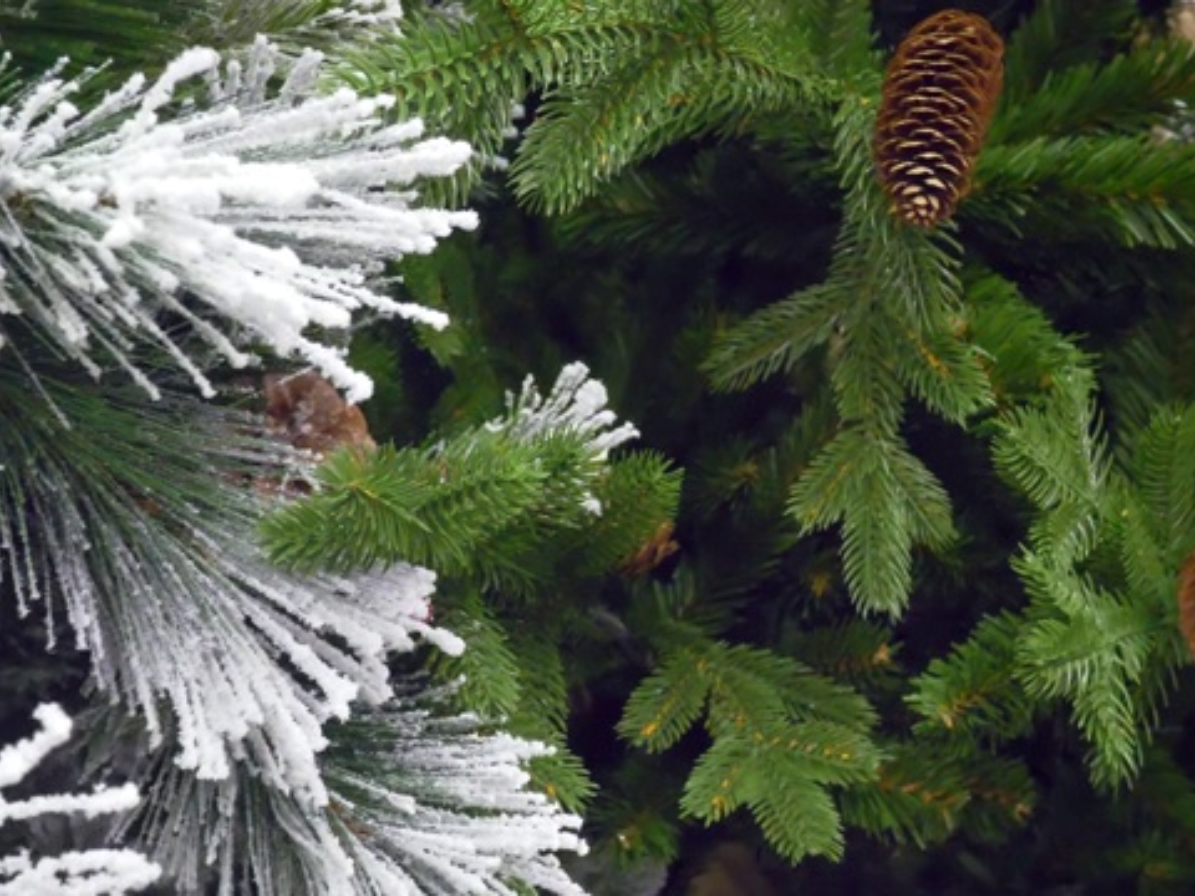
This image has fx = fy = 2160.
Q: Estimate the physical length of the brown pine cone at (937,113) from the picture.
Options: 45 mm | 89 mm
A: 89 mm
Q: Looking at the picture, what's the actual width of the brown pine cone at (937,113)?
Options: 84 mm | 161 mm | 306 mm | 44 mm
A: 44 mm
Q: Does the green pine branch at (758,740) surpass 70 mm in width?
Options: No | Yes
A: Yes
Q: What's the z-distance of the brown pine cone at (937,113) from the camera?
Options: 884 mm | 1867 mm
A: 884 mm
